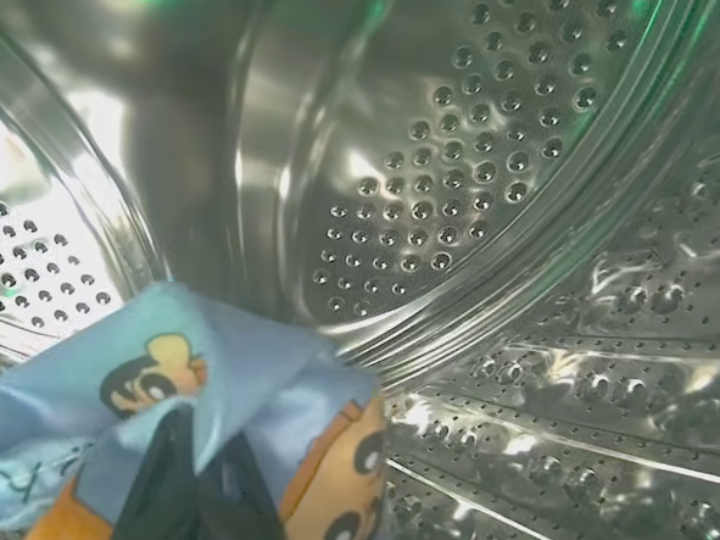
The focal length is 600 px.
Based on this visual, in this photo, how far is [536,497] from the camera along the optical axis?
257 millimetres

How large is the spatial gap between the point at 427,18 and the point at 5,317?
0.27m

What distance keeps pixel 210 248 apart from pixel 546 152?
6.49 inches

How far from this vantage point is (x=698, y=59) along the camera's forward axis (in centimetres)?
27.2

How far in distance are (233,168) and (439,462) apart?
0.576 ft

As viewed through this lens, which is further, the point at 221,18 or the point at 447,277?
the point at 447,277

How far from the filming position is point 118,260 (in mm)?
308

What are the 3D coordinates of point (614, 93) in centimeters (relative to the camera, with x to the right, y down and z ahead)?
(10.4, -7.4, 28.8)

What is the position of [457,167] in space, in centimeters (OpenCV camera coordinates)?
(4.3, -4.8, 30.6)

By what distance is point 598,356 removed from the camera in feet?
0.91

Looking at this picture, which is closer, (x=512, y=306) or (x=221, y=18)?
(x=221, y=18)

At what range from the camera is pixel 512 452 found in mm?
280

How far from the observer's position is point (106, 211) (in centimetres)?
29.5

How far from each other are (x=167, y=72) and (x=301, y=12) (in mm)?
64

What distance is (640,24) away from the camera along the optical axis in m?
0.28

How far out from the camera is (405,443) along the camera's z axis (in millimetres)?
323

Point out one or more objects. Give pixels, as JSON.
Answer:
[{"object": "clothes", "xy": [156, 367]}]
